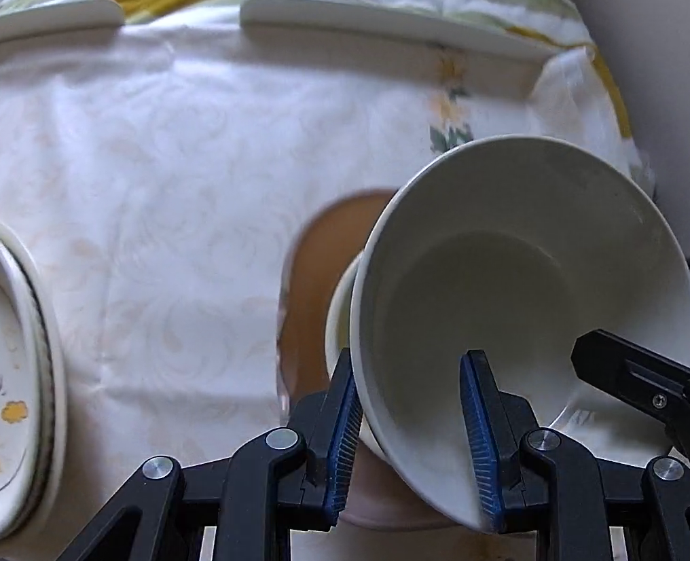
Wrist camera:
Q: Quick one: the spot at (665, 366) nearer the lens than the pale floral cloth seen at (156, 193)? Return a boolean.
A: true
Q: Work out which of the spot at (343, 403) and the large white bowl seen at (523, 275) is closer to the camera.
A: spot at (343, 403)
Q: What's the distance to the spot at (591, 81) from the camera position in millimeters? Just the number.
A: 267
Q: Measured from the camera, is the spot at (333, 559) farther than the spot at (670, 158)? Return a boolean.
A: false
Q: How far is the large white bowl seen at (523, 275) away from the pale floral cloth seen at (156, 193) in millimeters? Just the number.
A: 236
